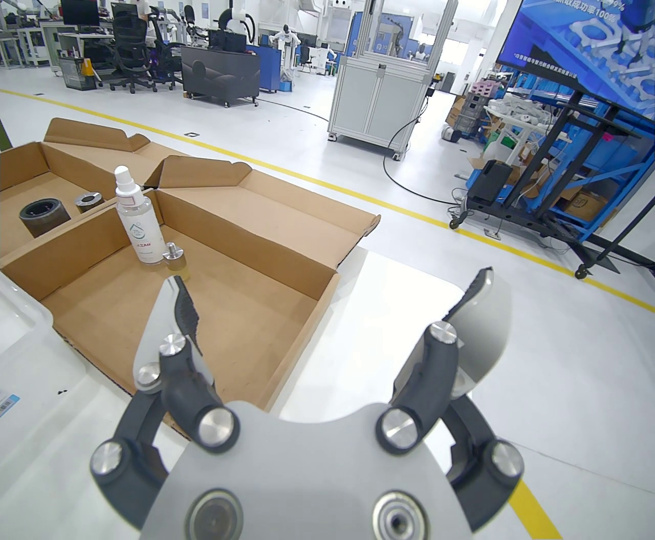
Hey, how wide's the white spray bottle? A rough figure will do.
4 cm
